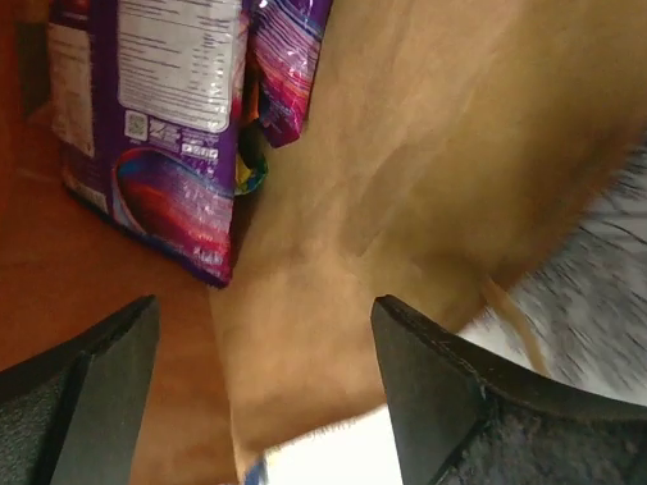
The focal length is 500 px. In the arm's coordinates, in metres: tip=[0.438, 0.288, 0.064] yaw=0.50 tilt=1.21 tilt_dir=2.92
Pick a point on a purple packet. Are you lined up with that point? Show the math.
Purple packet: at (149, 13)
Where the gripper would land if it went straight down: (396, 287)
Error right in the picture ≈ -0.098 m
Error up in the picture ≈ 0.102 m
Picture right, in the arm's axes = (cos(yaw), sin(yaw)) = (cos(0.50), sin(0.50)) = (0.878, 0.479)
Picture up, in the arm's axes = (-sin(yaw), cos(yaw)) = (-0.479, 0.878)
Move = error right × picture right + error up × picture up = -0.098 × (0.878, 0.479) + 0.102 × (-0.479, 0.878) = (-0.135, 0.043) m
New position = tip + move = (0.438, 0.288) + (-0.135, 0.043) = (0.303, 0.331) m
Length of the move = √((-0.135)² + 0.043²) = 0.142 m
Lined up (within 0.02 m)? 0.142 ≥ 0.02, so no
